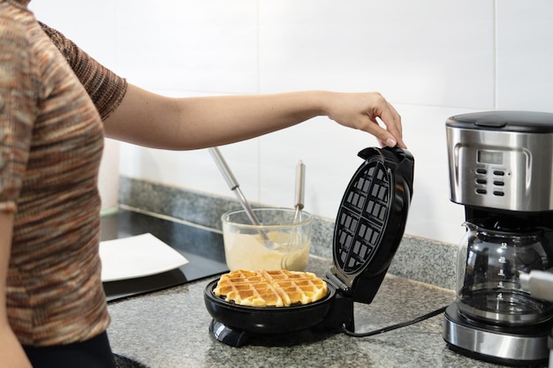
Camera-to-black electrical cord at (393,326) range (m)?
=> 1.76 m
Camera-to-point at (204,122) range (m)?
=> 1.81 m
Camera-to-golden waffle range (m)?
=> 1.73 m
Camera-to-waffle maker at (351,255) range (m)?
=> 1.74 m
